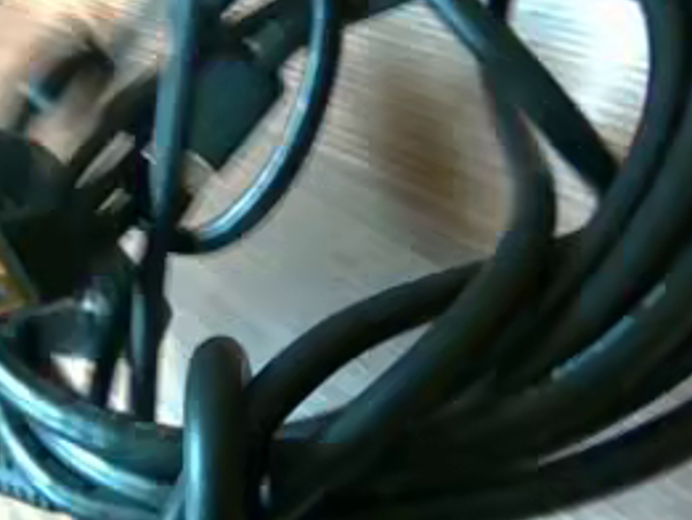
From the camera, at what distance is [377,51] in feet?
0.866

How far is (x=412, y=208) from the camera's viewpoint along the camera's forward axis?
255mm

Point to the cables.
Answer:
(597, 261)

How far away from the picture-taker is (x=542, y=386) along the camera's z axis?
0.330 feet

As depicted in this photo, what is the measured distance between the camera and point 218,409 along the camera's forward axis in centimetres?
8.1

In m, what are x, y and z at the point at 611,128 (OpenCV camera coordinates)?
(0.060, -0.031, 0.216)

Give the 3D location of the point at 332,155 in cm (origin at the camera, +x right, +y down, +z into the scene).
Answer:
(-0.5, -3.3, 27.7)

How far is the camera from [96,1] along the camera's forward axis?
0.378 metres

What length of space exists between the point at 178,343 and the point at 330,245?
0.292 feet

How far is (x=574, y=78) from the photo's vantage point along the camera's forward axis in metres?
0.222

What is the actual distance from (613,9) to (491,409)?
14.6 centimetres

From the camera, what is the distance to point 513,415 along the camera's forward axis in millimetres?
98

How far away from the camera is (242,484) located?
0.081m
